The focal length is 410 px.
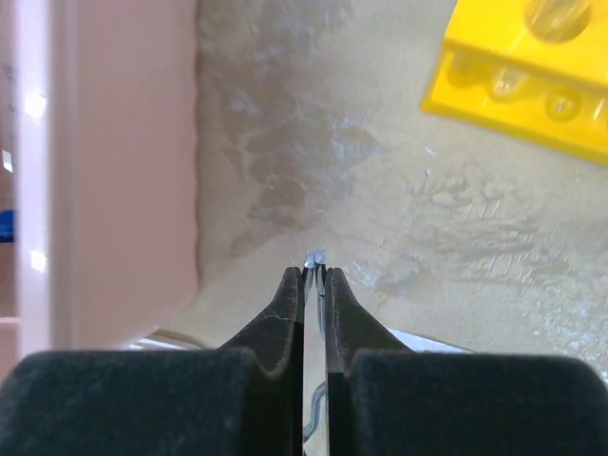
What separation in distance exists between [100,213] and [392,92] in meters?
0.173

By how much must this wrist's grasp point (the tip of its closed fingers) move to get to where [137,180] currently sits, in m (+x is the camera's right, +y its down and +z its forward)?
(-0.079, -0.039, 0.038)

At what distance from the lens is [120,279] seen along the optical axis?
0.565 feet

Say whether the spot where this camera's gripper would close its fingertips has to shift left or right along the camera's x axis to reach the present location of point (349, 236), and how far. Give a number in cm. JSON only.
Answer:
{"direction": "right", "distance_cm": 2.3}

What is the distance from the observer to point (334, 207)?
252mm

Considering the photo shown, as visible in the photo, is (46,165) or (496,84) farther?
(496,84)

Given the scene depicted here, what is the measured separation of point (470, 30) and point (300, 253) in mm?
153

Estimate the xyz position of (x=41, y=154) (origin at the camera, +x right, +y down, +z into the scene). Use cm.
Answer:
(-7.9, -2.2, 12.6)

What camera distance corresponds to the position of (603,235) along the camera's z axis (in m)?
0.218

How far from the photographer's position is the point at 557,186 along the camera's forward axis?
0.224 m

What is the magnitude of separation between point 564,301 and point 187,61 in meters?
0.261

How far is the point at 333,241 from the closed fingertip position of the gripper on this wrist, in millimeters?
104

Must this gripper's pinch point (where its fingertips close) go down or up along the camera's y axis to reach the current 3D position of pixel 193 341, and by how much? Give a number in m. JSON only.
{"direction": "down", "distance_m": 0.056}

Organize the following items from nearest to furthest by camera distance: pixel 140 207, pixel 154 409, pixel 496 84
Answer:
1. pixel 154 409
2. pixel 140 207
3. pixel 496 84

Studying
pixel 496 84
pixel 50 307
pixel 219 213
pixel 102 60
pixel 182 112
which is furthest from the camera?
pixel 219 213

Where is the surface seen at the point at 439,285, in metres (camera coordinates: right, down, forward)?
(0.079, 0.034, 0.238)

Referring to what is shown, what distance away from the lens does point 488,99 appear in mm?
219

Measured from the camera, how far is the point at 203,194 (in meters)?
0.271

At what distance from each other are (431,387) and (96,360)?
28 mm

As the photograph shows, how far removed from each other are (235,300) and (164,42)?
0.154 metres

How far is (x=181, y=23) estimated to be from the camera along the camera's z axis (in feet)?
0.807

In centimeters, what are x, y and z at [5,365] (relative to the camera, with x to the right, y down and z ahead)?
(-15.5, 7.2, 21.7)

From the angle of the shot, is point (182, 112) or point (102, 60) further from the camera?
point (182, 112)

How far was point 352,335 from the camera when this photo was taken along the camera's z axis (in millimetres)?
84

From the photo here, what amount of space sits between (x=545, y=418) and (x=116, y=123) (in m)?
0.176

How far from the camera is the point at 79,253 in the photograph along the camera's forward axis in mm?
142

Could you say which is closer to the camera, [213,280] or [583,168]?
[583,168]
